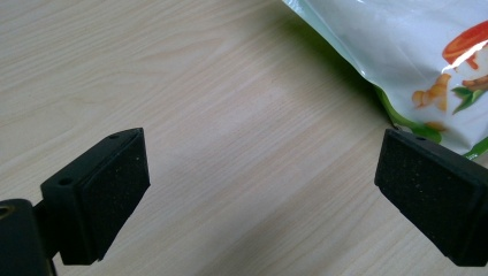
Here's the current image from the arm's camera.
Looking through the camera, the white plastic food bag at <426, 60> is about 14.0 centimetres away.
